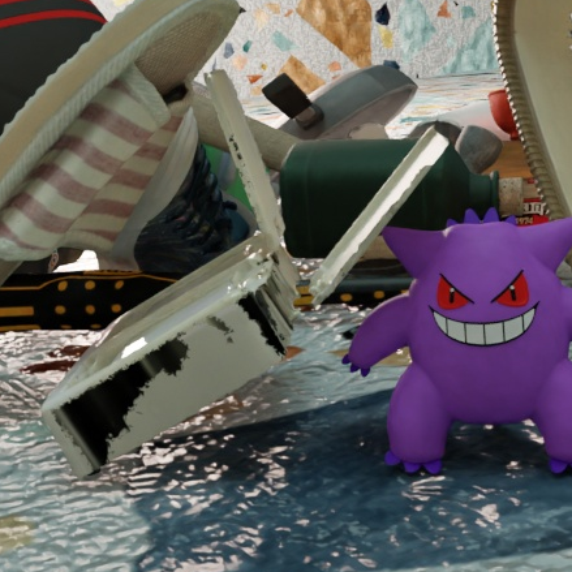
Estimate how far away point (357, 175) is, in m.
0.65
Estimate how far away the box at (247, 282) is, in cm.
49.0
